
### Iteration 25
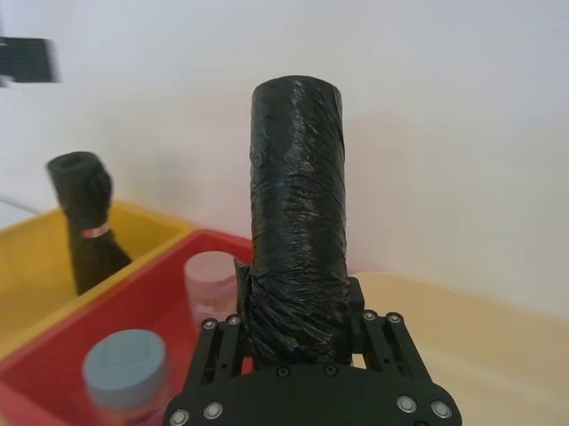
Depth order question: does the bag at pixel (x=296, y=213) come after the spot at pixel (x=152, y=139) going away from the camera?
No

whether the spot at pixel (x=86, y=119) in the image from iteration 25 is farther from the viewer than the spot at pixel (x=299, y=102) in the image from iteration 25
Yes

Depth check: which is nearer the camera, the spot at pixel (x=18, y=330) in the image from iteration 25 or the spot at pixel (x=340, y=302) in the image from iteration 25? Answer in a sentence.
It looks like the spot at pixel (x=340, y=302) in the image from iteration 25 is nearer.


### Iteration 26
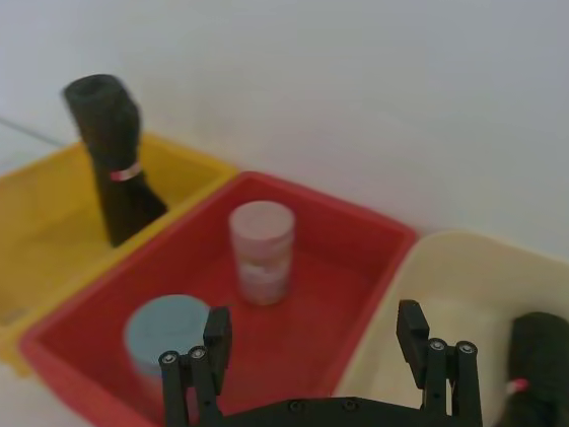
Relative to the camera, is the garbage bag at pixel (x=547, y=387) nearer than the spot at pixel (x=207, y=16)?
Yes

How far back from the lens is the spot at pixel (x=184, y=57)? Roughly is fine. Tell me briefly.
Approximately 39 centimeters.


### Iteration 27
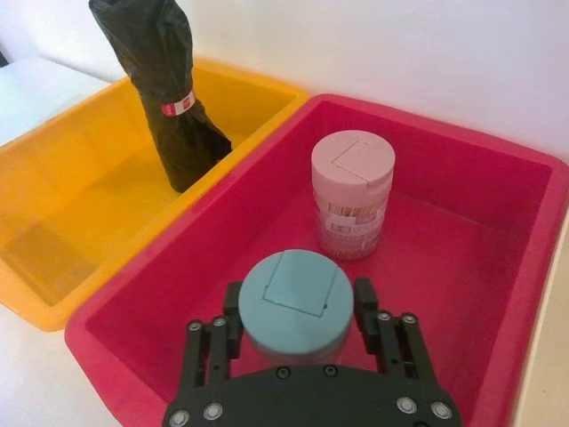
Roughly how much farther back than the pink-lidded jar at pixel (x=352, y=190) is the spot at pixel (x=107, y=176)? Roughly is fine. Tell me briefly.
Looks like 14 centimeters.

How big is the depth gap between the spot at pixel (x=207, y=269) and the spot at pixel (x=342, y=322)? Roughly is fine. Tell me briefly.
Looks like 9 centimeters.

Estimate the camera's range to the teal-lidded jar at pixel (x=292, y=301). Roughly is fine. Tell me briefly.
The teal-lidded jar at pixel (x=292, y=301) sits about 15 centimeters away.

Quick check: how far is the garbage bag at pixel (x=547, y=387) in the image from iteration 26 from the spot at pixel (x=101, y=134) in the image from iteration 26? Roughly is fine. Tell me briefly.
My estimate is 37 centimeters.

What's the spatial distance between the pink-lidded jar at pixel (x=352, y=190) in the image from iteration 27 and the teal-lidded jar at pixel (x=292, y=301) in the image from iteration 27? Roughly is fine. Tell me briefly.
It's about 8 centimeters.

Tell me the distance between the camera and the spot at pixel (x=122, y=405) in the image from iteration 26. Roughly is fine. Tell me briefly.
I'd say 21 centimeters.

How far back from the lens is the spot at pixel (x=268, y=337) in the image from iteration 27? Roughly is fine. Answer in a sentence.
The spot at pixel (x=268, y=337) in the image from iteration 27 sits about 14 centimeters away.

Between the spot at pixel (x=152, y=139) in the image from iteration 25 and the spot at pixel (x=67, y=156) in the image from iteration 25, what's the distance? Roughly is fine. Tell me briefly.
About 10 centimeters.

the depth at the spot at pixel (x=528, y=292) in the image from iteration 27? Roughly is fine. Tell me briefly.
Around 15 centimeters.

